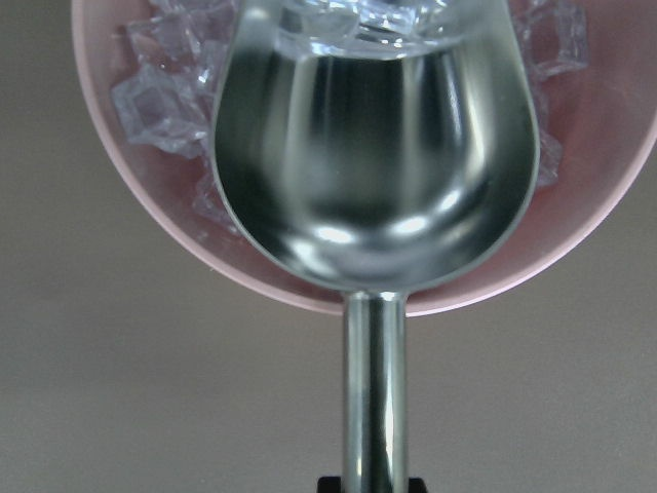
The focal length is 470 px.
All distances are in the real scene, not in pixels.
The spot at pixel column 476, row 384 and the spot at pixel column 302, row 110 sit about 165 mm from each other.
The depth at the spot at pixel column 522, row 238 is 185 mm.
Seen from the camera, the spot at pixel column 187, row 379 lies further off than the spot at pixel column 264, row 169 by about 70 mm.
The Euclidean distance from the spot at pixel column 502, row 295 to the spot at pixel column 391, row 203 measures 117 mm.
The distance from the camera to the spot at pixel column 302, row 110 is 167 mm.
The additional distance from the camera to the spot at pixel column 502, row 295, beyond the spot at pixel column 391, row 203, is 86 mm.
Along the camera's viewing axis, the spot at pixel column 476, row 384 is 243 mm out.
Between the spot at pixel column 264, row 169 and the spot at pixel column 187, row 379, the distance is 125 mm.
